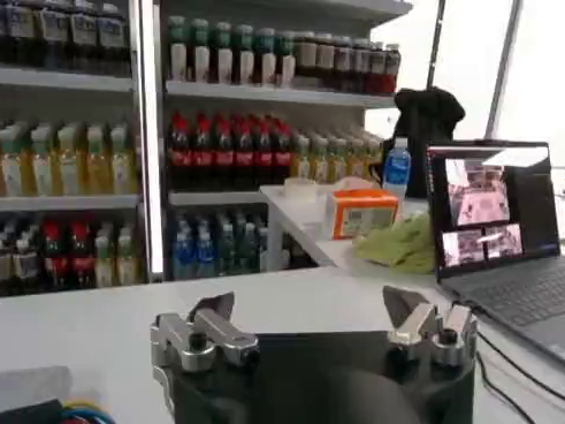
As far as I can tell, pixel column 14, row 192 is 46 inches from the camera.
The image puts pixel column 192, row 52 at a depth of 49 inches.
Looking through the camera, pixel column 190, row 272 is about 54 inches away.
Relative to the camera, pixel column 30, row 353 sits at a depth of 17 inches.
